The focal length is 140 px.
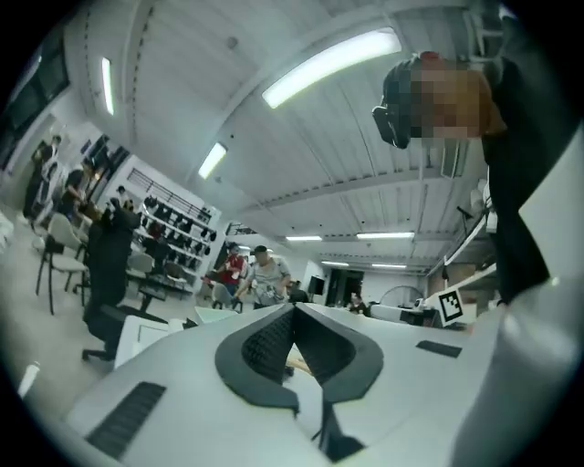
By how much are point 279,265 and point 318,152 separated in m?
1.745

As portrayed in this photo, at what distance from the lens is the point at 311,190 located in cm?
257.7

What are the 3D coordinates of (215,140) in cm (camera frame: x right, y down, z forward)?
(-133.5, -164.7, 196.4)

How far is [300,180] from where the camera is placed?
244.4 cm

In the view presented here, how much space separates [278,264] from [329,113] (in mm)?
2063

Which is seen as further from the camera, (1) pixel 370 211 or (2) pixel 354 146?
(1) pixel 370 211

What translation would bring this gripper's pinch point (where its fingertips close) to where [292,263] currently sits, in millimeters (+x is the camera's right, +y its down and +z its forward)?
(9, 952, 4653)

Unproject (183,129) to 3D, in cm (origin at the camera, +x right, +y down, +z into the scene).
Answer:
(-193.6, -188.0, 172.9)

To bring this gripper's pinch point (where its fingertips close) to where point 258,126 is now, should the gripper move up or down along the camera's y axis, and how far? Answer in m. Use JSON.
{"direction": "up", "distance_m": 1.582}

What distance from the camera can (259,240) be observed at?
496.0cm

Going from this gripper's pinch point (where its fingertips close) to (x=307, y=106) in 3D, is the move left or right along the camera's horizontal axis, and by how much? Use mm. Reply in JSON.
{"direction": "right", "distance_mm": 166}

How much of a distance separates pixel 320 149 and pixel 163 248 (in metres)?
3.424

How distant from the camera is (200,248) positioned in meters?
3.073

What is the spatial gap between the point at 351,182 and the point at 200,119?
2655mm

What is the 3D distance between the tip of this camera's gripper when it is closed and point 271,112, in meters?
2.084

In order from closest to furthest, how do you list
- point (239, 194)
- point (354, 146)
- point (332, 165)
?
point (354, 146)
point (332, 165)
point (239, 194)

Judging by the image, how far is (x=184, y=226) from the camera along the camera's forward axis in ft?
9.091

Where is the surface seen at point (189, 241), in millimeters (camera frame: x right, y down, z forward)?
(-2451, 161, 2853)

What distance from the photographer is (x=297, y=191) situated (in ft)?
9.003

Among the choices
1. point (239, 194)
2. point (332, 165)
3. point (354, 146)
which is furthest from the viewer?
point (239, 194)

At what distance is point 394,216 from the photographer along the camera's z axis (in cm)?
245.4

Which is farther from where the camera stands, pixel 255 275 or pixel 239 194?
pixel 239 194

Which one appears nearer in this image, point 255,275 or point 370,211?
point 255,275

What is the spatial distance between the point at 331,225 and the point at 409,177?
2.190m

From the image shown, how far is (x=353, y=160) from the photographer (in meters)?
1.749

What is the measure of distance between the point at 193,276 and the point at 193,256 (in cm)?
58.1

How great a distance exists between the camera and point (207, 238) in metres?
3.218
